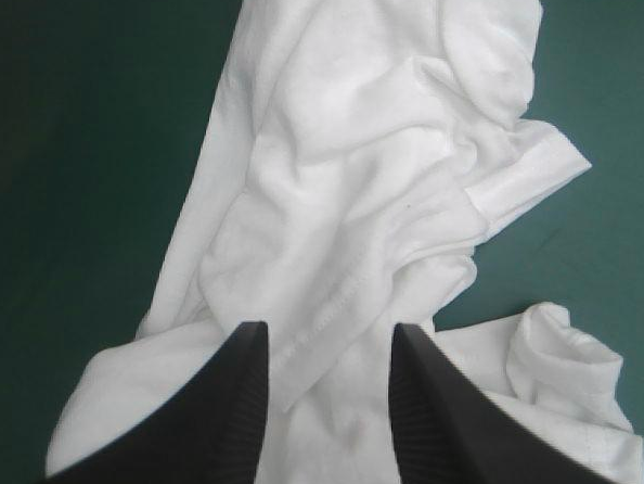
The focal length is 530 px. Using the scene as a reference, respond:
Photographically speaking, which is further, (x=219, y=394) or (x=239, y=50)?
(x=239, y=50)

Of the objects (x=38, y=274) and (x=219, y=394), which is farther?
(x=38, y=274)

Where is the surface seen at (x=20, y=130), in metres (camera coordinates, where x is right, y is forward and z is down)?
(-0.149, 0.265, -0.055)

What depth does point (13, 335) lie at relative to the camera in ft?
0.831

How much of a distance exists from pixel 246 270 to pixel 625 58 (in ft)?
0.596

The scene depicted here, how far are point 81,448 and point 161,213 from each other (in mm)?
104

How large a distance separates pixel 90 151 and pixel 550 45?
0.709 feet

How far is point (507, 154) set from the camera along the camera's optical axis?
8.39 inches

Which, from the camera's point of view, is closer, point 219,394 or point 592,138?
point 219,394

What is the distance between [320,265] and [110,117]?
0.433 feet

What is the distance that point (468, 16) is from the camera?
203 millimetres

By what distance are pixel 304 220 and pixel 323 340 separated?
0.151 feet

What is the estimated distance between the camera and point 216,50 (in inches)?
10.00

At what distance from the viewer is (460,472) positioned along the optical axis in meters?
0.068

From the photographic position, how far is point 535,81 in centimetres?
22.9

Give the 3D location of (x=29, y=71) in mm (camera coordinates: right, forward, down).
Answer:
(-146, 268, -86)

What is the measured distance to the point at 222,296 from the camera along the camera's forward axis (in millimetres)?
209

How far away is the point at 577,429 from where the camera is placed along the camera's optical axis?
204 mm

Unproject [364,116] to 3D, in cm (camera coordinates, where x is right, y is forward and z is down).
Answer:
(1.7, 20.7, -4.9)

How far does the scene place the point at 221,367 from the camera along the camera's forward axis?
0.096 meters

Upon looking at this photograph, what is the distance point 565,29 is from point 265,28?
5.09 inches
